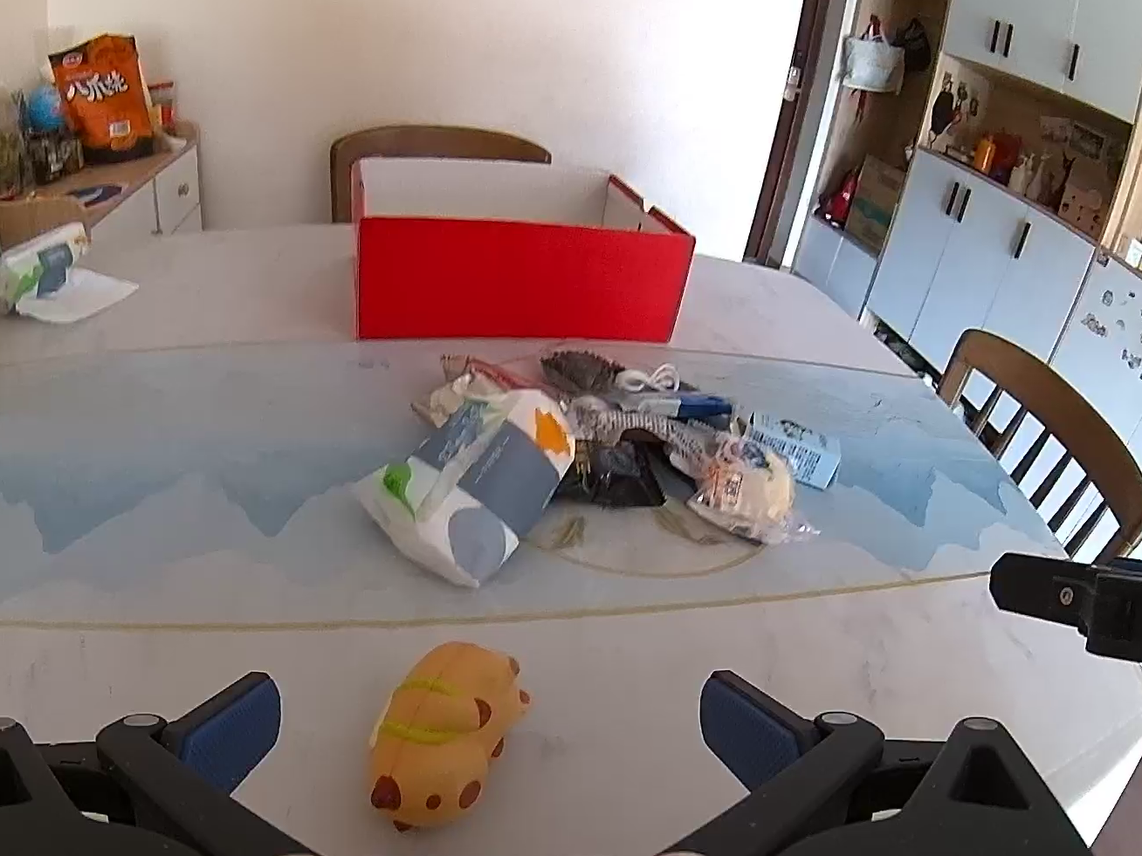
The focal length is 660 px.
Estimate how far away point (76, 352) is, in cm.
47.7
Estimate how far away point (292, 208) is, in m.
1.257
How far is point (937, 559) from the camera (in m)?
0.393
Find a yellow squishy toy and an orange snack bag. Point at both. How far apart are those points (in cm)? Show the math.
Yellow squishy toy: pixel (442, 726), depth ≈ 23.0 cm
Orange snack bag: pixel (97, 76), depth ≈ 79.1 cm
Gap across the image ≈ 109.3 cm
Depth gap = 79.1 - 23.0 = 56.1 cm
Straight-line distance = sqrt(gap across the image^2 + depth gap^2) = sqrt(109.3^2 + 56.1^2) = 122.9 cm
